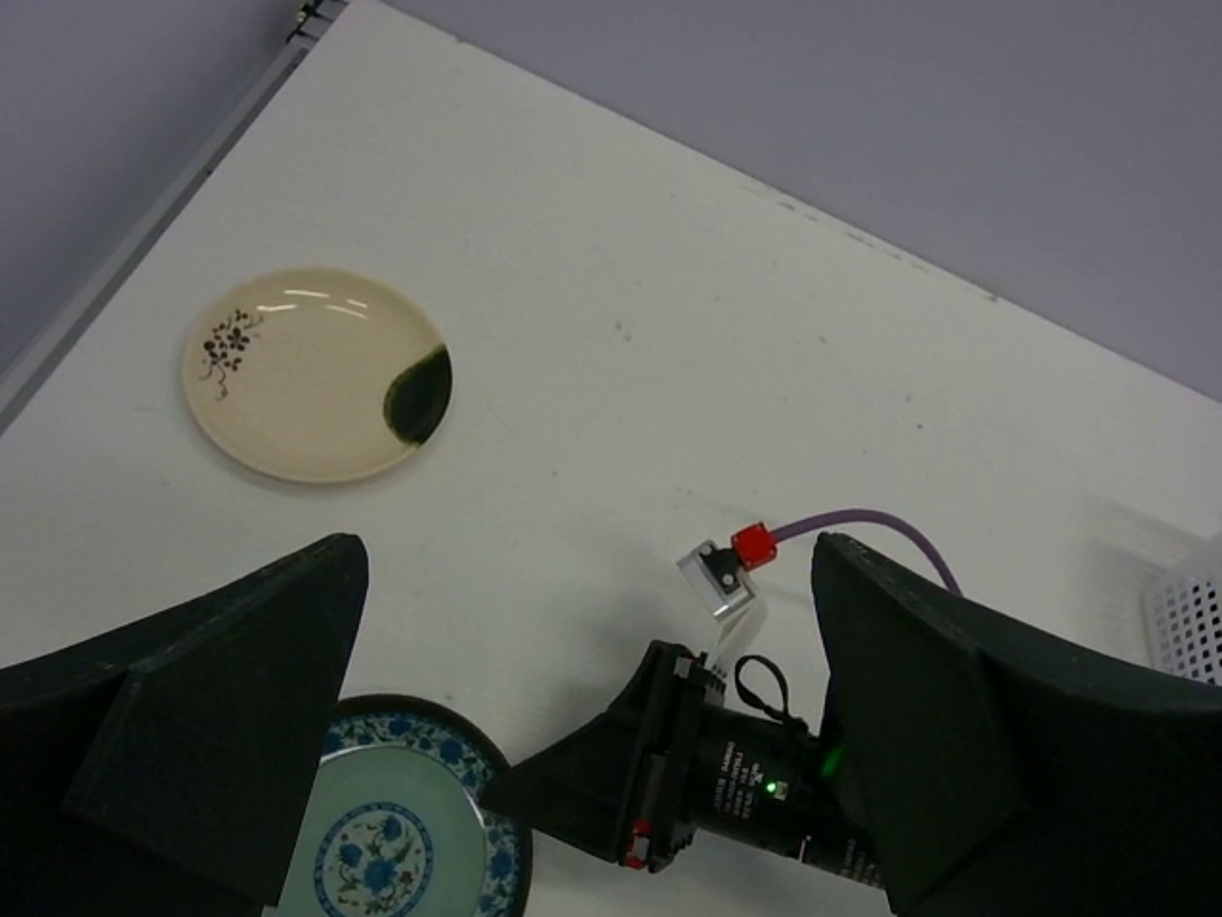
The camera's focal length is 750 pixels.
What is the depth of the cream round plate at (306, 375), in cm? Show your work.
Actual size ≈ 14.9 cm
Edges: (182, 376), (451, 376)
Size in the image = 451 - 182 = 269 px
Distance = focal length × actual size / size in the image = 750 × 14.9 / 269 = 41.5 cm
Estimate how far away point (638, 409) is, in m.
0.52
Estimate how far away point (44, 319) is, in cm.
41.9
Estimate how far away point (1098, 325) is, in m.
0.73
